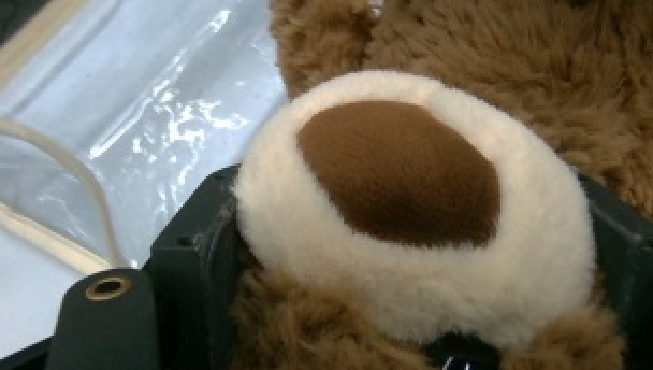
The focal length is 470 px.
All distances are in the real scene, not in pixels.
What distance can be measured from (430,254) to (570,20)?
0.311 feet

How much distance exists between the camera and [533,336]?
73mm

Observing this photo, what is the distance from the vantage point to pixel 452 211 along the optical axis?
78 mm

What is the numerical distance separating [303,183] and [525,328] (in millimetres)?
44

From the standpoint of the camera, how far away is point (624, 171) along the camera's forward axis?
10.5cm

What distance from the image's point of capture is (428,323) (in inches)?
2.97

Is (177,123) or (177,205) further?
(177,123)

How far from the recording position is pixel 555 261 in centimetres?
7.4

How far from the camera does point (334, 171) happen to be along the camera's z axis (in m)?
0.083

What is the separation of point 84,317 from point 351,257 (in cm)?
3.9

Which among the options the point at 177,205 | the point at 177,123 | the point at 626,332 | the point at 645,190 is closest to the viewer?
the point at 626,332

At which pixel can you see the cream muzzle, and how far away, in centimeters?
(413, 196), 7.9 centimeters

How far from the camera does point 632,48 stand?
124 millimetres

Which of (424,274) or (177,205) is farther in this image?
(177,205)

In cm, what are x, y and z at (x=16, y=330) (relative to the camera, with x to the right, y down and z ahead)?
(-15.2, 7.1, 24.0)

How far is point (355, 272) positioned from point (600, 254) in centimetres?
4.1

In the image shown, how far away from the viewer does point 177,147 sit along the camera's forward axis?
0.884 feet

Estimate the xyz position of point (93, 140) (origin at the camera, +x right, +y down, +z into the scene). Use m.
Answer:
(-0.142, -0.027, 0.292)
